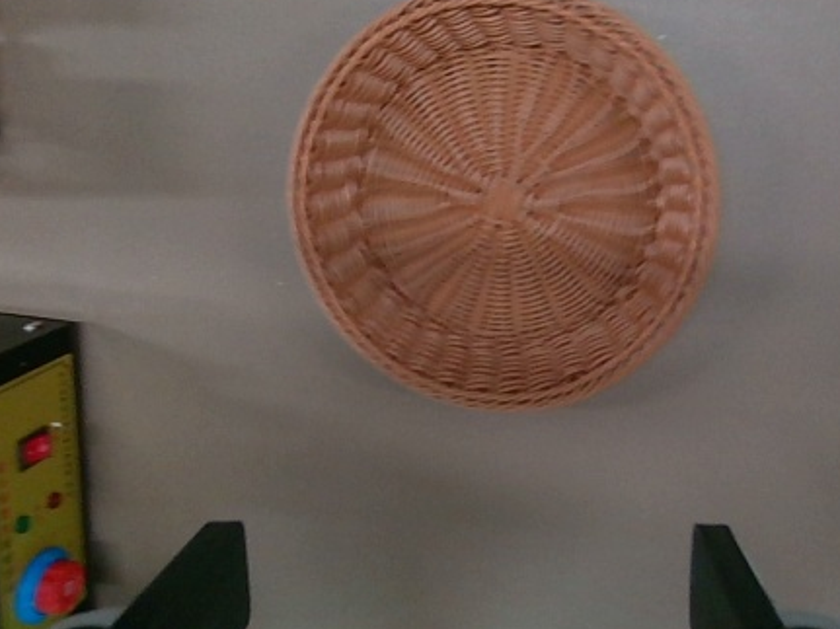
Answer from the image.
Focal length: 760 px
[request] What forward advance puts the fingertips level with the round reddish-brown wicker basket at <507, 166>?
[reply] about 40.1 centimeters
